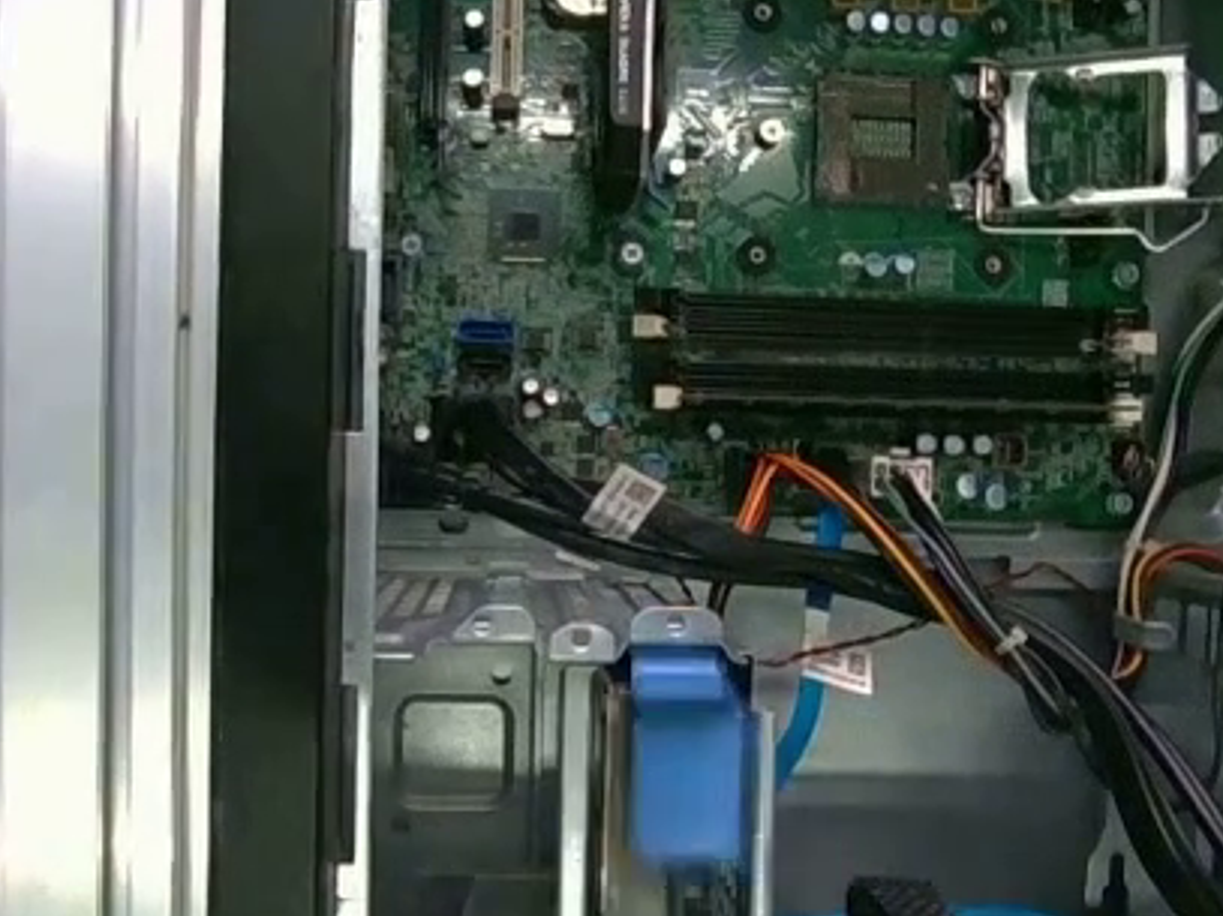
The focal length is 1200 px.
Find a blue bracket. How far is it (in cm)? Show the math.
Pixel: (692, 725)
Edge pixels: (632, 738), (749, 738)
Span in pixels = 749 − 632 = 117 px
Real span ≈ 2.3 cm
Distance = focal length × real span ÷ span in pixels = 1200 × 2.3 ÷ 117 = 23.6 cm
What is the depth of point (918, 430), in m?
0.367
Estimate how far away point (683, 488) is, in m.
0.366
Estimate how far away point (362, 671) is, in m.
0.211
